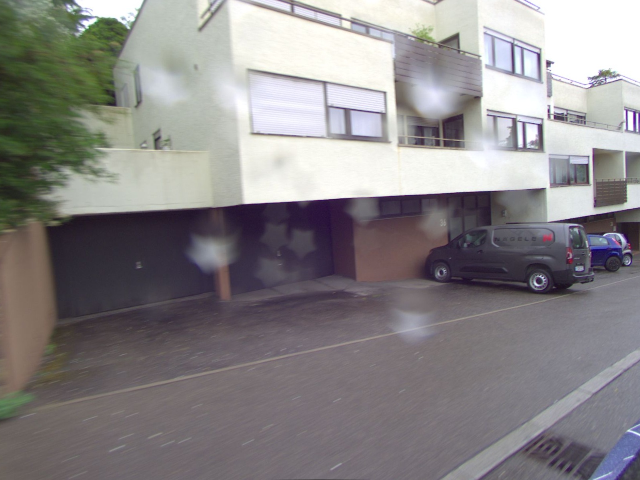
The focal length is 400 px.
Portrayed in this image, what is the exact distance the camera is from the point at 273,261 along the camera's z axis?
11.7m

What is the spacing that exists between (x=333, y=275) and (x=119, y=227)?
6.44 meters

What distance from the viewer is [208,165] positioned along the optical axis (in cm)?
947

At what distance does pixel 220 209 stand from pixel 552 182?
1330cm

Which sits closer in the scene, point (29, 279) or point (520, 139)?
point (29, 279)

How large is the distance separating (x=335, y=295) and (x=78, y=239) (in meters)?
6.13

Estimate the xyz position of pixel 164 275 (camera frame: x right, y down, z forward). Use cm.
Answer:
(-388, 84, 992)

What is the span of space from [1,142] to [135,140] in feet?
41.6

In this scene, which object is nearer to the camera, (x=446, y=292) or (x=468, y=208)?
(x=446, y=292)

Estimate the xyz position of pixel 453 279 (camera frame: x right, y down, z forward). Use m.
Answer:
(4.55, 1.29, 13.54)

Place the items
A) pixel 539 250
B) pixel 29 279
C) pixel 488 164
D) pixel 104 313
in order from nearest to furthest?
pixel 29 279
pixel 104 313
pixel 539 250
pixel 488 164

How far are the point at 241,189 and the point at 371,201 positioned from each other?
18.2ft

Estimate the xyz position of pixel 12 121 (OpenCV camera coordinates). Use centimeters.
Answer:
(-320, -118, 414)

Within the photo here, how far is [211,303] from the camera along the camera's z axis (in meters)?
9.28

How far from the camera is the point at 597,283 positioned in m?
12.3

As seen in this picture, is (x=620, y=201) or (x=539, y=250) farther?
(x=620, y=201)

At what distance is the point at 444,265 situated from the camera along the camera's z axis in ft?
41.6

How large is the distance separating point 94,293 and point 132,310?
889 mm

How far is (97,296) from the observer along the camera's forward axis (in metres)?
9.07

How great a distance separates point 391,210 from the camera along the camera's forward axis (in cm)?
1315

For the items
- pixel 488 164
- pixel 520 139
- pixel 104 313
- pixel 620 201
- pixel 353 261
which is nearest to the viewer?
pixel 104 313

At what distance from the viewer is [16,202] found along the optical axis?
15.3 feet

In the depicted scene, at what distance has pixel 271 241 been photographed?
38.4 feet
